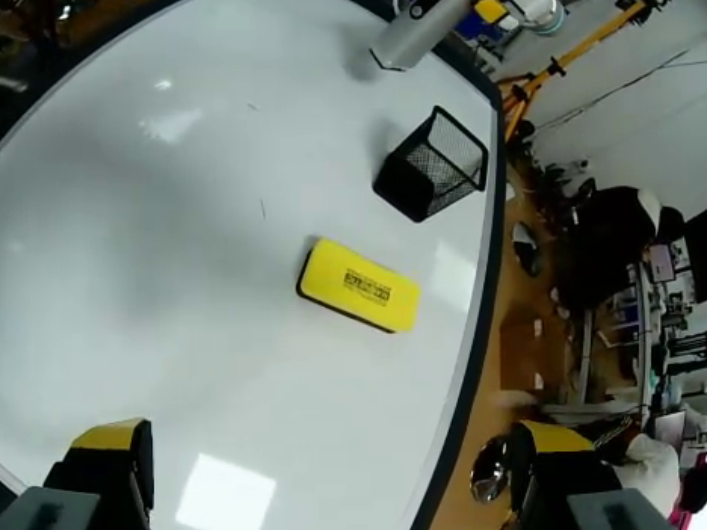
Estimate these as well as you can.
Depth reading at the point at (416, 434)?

Approximately 0.286 m.

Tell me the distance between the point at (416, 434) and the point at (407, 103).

Approximately 0.443 m.

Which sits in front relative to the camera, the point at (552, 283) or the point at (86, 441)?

The point at (86, 441).

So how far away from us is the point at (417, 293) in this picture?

Approximately 0.299 m.

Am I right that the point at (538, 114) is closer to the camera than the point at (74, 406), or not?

No.

